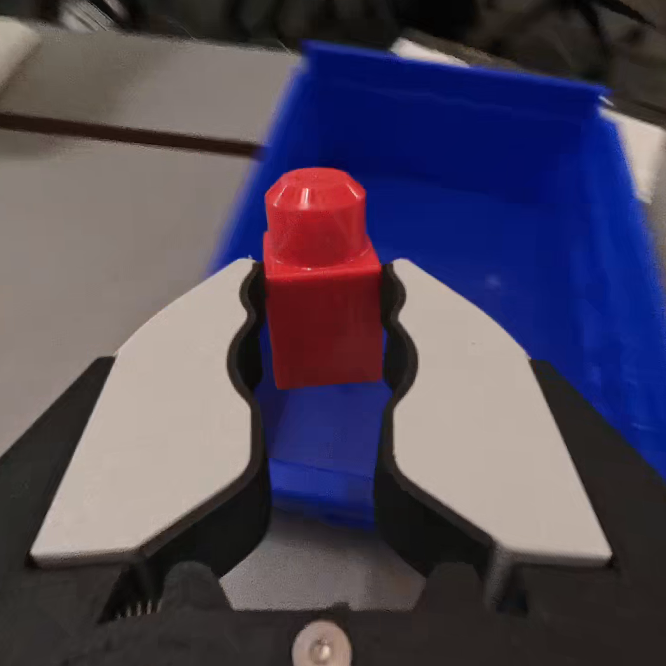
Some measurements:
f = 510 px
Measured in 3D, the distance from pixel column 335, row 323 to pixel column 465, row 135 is 302 mm.
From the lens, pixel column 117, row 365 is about 91 mm away.
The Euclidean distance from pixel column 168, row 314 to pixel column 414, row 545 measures 63 mm.
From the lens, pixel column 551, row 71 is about 1888 mm away.
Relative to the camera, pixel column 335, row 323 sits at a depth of 140 mm.
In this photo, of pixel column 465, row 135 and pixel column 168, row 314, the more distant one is pixel column 465, row 135.
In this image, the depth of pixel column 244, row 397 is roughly 90 mm.
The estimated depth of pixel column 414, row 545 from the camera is 76 mm.
